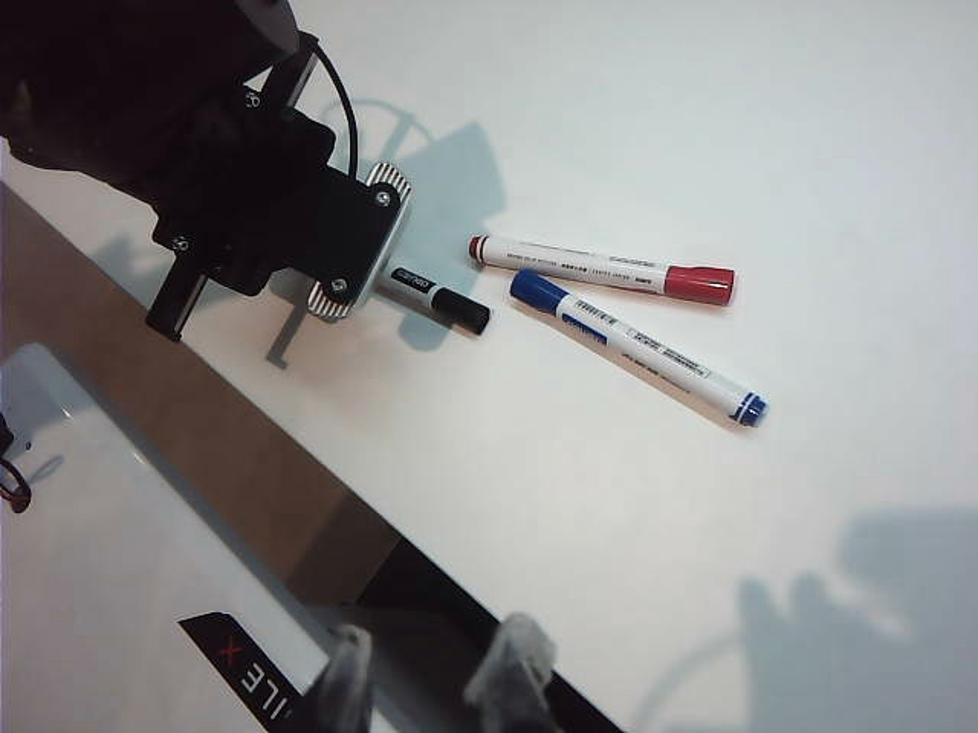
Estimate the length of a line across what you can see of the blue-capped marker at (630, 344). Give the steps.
Real size ≈ 14.2 cm
Opposite edges: (514, 280), (759, 415)
Size in pixels = √((759 - 514)² + (415 - 280)²) = 280 px
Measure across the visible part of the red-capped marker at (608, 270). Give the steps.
Real size ≈ 14.3 cm
Opposite edges: (470, 252), (733, 288)
Size in pixels = √((733 - 470)² + (288 - 252)²) = 265 px
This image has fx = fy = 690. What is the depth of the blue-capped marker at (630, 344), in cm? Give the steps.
Distance from the camera = focal length · real size / size in pixels = 690 · 14.2 / 280 = 35.0 cm
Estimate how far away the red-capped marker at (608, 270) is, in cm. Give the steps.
Distance from the camera = focal length · real size / size in pixels = 690 · 14.3 / 265 = 37.2 cm
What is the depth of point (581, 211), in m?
0.39
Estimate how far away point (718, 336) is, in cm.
34.4
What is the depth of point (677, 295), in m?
0.35
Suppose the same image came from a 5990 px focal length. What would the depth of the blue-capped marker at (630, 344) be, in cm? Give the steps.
Distance from the camera = focal length · real size / size in pixels = 5990 · 14.2 / 280 = 303.8 cm
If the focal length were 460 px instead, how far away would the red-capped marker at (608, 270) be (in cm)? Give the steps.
Distance from the camera = focal length · real size / size in pixels = 460 · 14.3 / 265 = 24.8 cm
